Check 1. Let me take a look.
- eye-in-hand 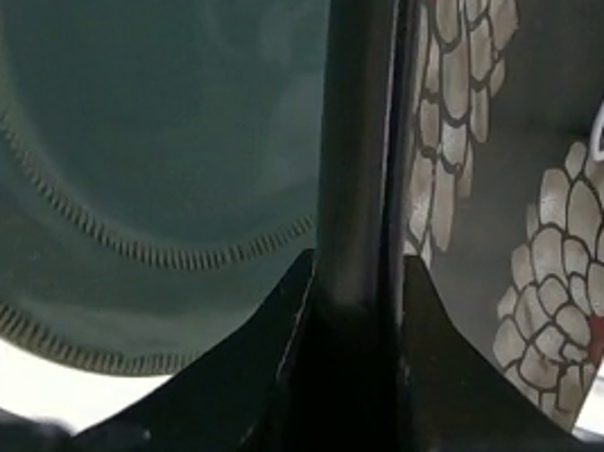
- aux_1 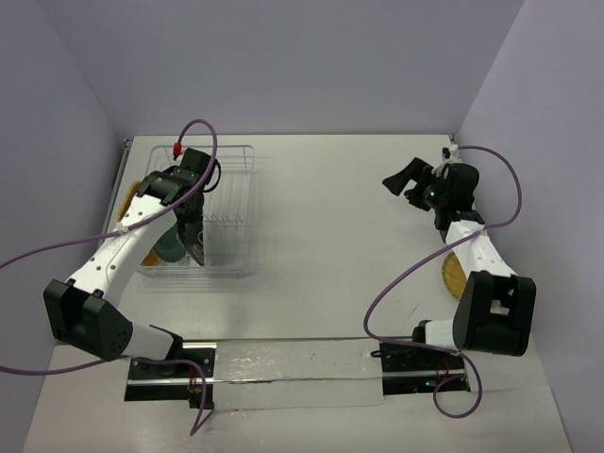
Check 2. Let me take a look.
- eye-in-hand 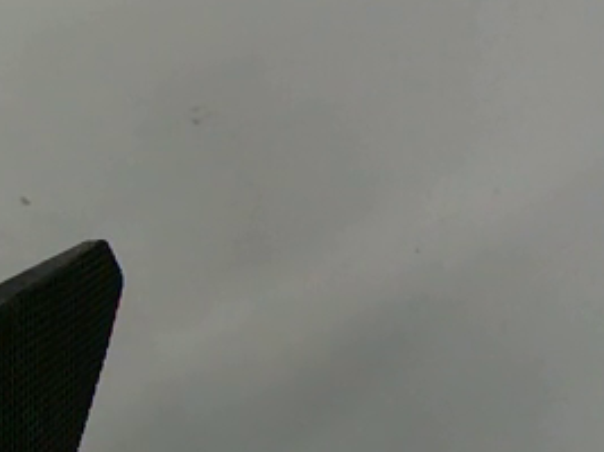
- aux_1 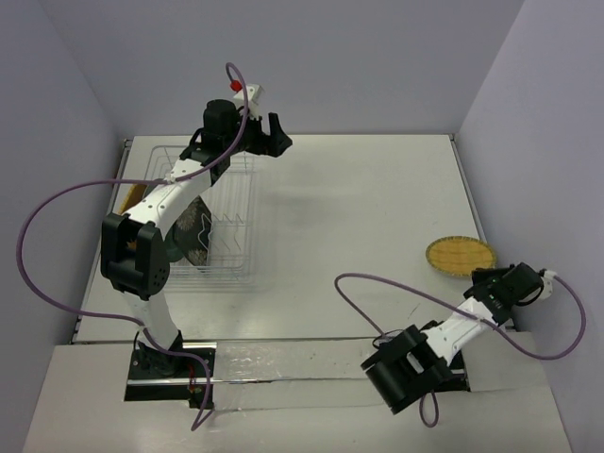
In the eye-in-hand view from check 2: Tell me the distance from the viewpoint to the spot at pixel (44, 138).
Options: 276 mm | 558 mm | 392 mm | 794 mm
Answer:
392 mm
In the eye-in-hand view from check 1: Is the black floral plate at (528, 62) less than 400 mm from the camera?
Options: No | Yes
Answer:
Yes
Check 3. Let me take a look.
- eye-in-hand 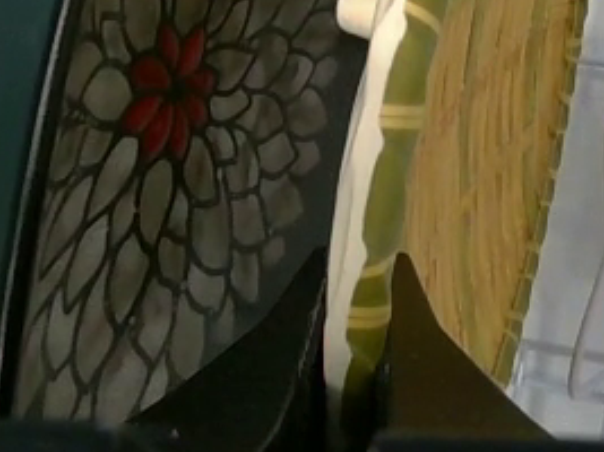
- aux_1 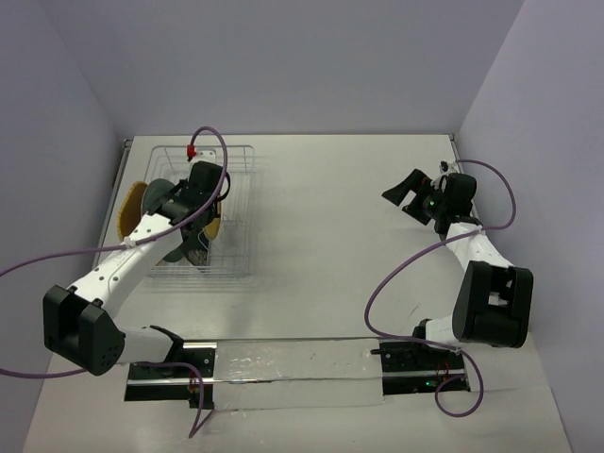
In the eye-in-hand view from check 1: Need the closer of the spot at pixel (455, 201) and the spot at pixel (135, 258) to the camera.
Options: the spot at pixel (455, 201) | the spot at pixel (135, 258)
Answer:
the spot at pixel (455, 201)
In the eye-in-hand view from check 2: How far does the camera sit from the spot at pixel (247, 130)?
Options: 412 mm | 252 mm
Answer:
412 mm
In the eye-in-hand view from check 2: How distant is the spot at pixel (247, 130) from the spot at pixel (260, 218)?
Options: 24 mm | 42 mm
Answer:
42 mm
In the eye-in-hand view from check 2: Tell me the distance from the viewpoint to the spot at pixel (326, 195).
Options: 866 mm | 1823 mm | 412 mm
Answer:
412 mm
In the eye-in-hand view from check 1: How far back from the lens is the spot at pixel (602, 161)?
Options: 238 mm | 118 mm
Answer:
238 mm
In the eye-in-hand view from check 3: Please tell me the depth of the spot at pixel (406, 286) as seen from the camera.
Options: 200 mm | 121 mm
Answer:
121 mm
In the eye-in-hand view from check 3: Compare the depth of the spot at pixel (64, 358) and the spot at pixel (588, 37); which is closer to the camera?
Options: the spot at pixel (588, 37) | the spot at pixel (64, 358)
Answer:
the spot at pixel (64, 358)
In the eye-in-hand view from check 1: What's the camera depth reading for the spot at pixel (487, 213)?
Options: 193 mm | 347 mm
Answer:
193 mm
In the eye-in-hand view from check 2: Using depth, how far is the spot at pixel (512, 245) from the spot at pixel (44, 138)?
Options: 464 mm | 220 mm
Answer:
220 mm
